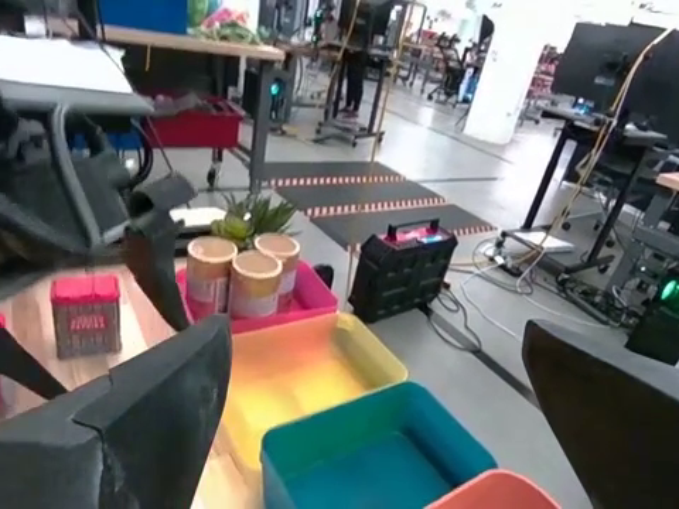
The red boxy pack at pixel (86, 294) — how long is it? Use a full sentence.

The longest side of the red boxy pack at pixel (86, 294) is approximately 3.5 inches.

the depth at the yellow bin? Use a full sentence.

Seen from the camera, the yellow bin lies at a depth of 23.4 inches.

